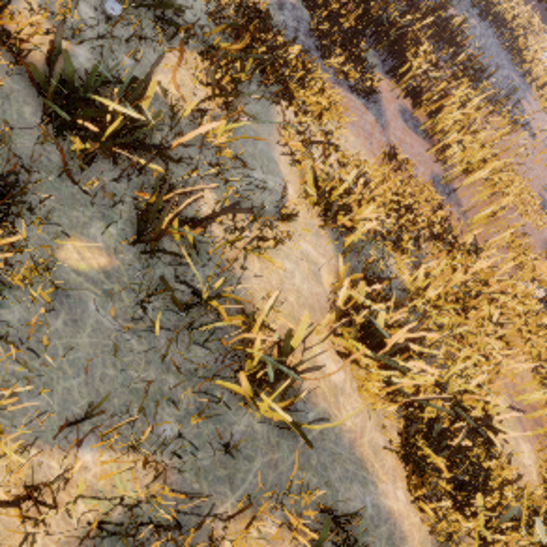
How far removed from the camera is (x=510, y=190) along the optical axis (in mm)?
20741

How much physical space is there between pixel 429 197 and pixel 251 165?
6610mm

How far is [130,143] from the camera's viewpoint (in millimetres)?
7660

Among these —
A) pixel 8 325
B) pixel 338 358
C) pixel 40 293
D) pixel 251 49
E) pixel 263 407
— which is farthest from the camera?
pixel 251 49

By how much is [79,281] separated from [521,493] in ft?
28.8

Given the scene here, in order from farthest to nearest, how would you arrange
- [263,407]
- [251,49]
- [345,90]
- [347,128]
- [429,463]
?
1. [345,90]
2. [347,128]
3. [251,49]
4. [429,463]
5. [263,407]

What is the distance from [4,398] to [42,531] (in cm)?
102

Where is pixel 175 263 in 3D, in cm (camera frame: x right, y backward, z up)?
(-111, -707, 13)

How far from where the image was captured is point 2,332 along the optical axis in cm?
525

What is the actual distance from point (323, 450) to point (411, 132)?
11.9 m

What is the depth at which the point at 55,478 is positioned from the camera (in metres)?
4.60

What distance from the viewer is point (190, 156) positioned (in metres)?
8.28

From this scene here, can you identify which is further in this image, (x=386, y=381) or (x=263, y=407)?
(x=386, y=381)

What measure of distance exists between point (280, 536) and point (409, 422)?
3647mm

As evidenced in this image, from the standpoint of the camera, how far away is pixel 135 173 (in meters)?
7.46

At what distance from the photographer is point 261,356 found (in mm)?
6539

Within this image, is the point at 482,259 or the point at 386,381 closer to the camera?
the point at 386,381

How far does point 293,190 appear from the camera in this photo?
10079 mm

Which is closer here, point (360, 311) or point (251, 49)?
point (360, 311)

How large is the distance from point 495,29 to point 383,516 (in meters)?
32.9

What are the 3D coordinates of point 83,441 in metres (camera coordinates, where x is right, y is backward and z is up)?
(-1.55, -5.14, -1.39)

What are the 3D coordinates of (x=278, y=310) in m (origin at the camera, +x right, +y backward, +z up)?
(0.09, -7.87, -0.47)

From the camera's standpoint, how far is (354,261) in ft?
34.2
